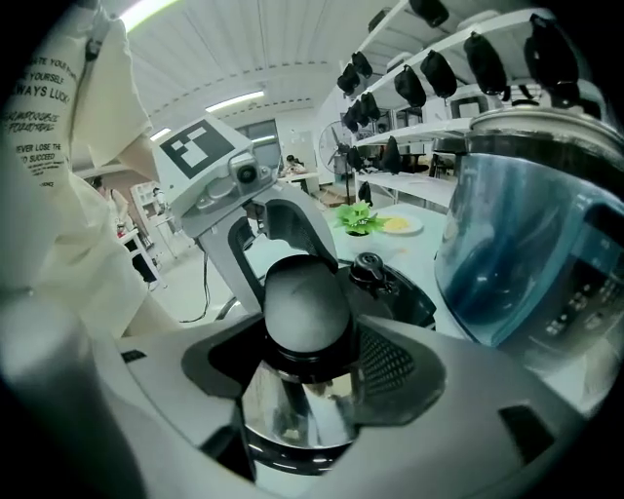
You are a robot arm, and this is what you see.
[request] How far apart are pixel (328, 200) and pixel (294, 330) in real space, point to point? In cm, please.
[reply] roughly 320.9 centimeters
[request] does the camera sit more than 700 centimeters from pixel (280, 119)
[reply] no
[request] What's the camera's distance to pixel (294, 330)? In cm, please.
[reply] It's about 10.0 centimeters away.
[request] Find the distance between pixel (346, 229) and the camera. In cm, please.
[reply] 26.3 centimeters or so.
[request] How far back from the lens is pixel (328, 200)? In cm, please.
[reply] I'd say 310.5 centimeters.
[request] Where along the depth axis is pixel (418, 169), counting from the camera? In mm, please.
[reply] Roughly 1816 millimeters.
